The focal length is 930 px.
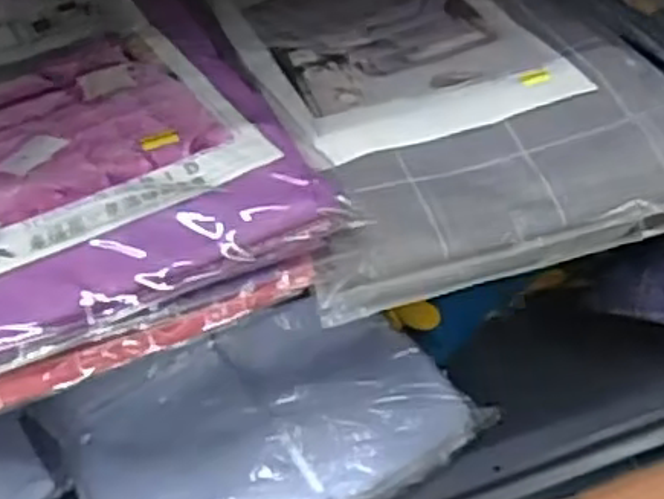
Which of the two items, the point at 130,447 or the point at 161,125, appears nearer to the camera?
the point at 161,125

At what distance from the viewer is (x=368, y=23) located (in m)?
0.699

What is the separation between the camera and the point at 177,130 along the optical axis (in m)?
0.554

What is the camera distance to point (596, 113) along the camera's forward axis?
2.007ft

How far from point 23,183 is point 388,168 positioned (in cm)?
21.9

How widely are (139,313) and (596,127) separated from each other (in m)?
0.320

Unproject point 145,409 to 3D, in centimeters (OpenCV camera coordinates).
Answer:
(-16.2, 13.8, 81.0)

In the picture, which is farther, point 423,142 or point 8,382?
point 423,142

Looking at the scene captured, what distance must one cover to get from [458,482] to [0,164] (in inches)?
20.06

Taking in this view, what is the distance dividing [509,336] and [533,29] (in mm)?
338

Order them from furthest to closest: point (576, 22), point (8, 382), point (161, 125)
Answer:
point (576, 22)
point (161, 125)
point (8, 382)

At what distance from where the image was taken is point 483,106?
2.022 feet

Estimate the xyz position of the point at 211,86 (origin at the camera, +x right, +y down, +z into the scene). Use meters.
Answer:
(-0.077, -0.104, 0.584)

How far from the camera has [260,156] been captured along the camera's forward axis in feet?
1.740

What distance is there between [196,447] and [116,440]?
6.8 cm

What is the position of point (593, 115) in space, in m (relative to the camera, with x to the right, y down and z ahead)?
(0.171, -0.089, 0.611)

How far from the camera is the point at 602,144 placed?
60.0cm

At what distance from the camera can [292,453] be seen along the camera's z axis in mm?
792

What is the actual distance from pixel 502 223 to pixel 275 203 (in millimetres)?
147

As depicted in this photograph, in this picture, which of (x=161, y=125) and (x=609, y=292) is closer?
(x=161, y=125)

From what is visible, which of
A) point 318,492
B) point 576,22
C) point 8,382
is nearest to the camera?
point 8,382

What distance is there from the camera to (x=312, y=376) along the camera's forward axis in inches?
32.27

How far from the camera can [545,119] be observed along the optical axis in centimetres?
60.9
